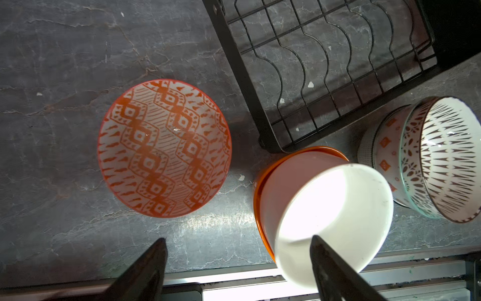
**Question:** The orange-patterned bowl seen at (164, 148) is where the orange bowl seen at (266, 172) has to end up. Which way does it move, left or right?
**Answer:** left

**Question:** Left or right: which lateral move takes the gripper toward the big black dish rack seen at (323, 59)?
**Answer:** right

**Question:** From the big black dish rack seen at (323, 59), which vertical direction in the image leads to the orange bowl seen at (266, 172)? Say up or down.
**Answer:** down

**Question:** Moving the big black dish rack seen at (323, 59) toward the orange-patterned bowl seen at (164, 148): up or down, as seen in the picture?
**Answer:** down

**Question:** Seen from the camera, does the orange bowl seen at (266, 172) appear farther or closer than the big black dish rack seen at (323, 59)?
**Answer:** closer

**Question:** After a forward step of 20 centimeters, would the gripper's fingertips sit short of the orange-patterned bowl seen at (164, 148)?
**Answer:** nope

